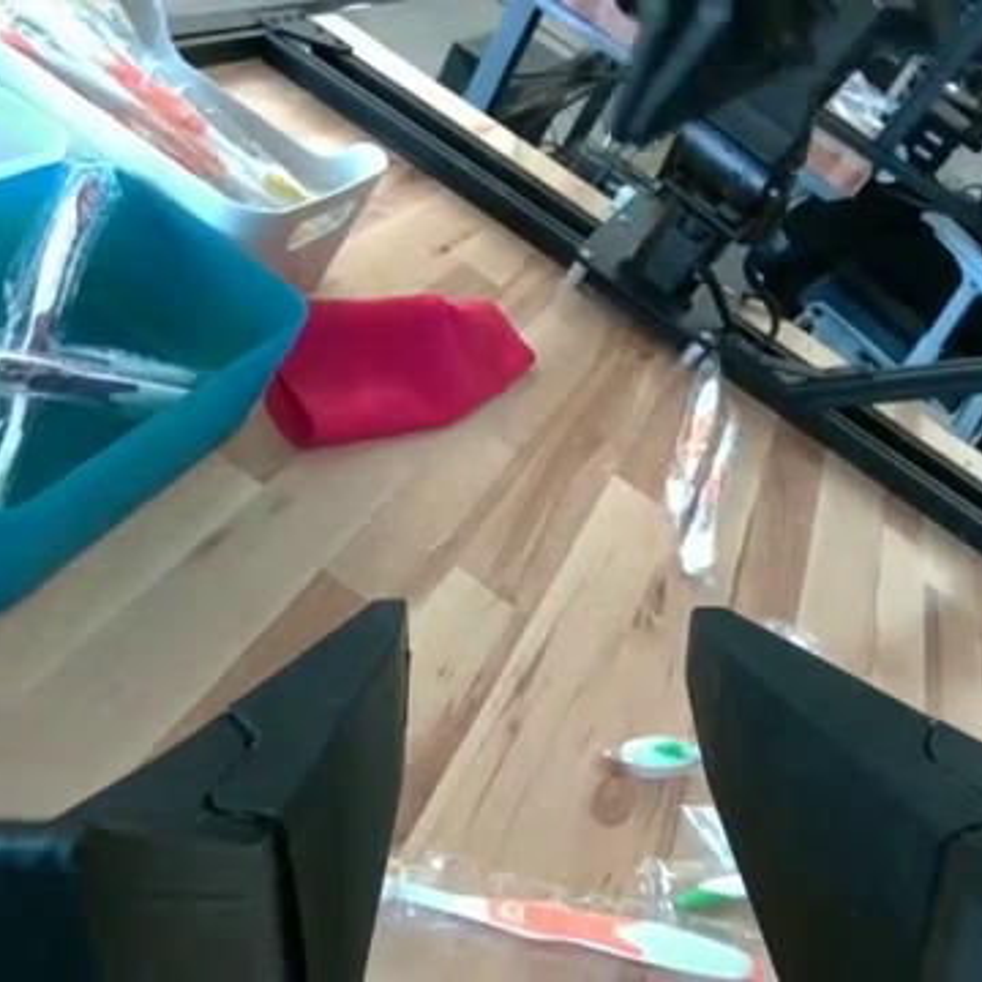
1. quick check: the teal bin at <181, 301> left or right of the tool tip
Left
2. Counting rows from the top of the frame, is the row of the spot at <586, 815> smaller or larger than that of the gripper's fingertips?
Larger
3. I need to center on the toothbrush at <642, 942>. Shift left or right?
Right
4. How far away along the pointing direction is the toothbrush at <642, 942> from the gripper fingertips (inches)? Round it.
6 in
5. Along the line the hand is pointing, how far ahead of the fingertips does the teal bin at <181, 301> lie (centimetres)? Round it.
31 cm
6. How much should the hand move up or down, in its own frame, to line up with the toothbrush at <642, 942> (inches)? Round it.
8 in down
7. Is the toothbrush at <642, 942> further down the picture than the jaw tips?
Yes
